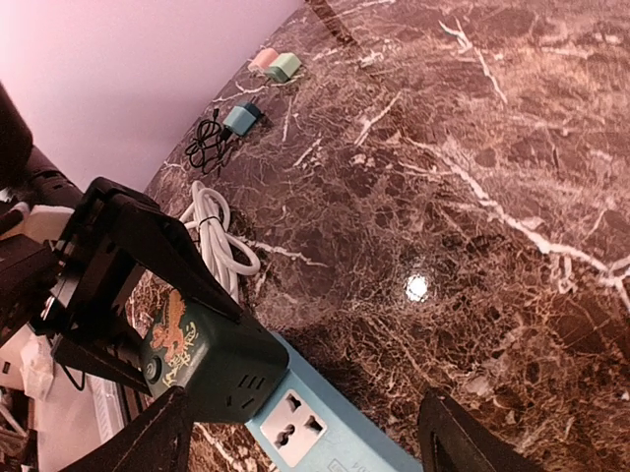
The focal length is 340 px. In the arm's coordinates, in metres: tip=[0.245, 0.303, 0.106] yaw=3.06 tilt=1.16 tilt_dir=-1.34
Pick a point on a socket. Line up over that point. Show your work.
Socket: pixel (291, 427)
Where the gripper would land: (412, 417)
Error right in the image: about -0.058 m
Error up in the image: about -0.002 m
Image right, in the arm's axes = (cos(yaw), sin(yaw)) = (cos(3.06), sin(3.06)) = (-0.997, 0.082)
Image up, in the arm's axes = (-sin(yaw), cos(yaw)) = (-0.082, -0.997)
Move = error right * image right + error up * image up = -0.058 * (-0.997, 0.082) + (-0.002) * (-0.082, -0.997) = (0.058, -0.003) m
Goal = tip + move = (0.245, 0.303) + (0.058, -0.003) = (0.303, 0.300) m
Length of the move = sqrt(0.058^2 + (-0.003)^2) = 0.058 m
Lined up already (within 0.02 m)? 0.058 >= 0.02, so no
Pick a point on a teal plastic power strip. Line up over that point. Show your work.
Teal plastic power strip: pixel (350, 444)
Where the gripper would land: (412, 417)
Error right in the image: about -0.022 m
Error up in the image: about -0.013 m
Image right, in the arm's axes = (cos(yaw), sin(yaw)) = (cos(3.06), sin(3.06)) = (-0.997, 0.082)
Image up, in the arm's axes = (-sin(yaw), cos(yaw)) = (-0.082, -0.997)
Move = error right * image right + error up * image up = -0.022 * (-0.997, 0.082) + (-0.013) * (-0.082, -0.997) = (0.023, 0.011) m
Goal = tip + move = (0.245, 0.303) + (0.023, 0.011) = (0.268, 0.314) m
Length of the move = sqrt(0.023^2 + 0.011^2) = 0.025 m
Lined up already (within 0.02 m)? 0.025 >= 0.02, so no
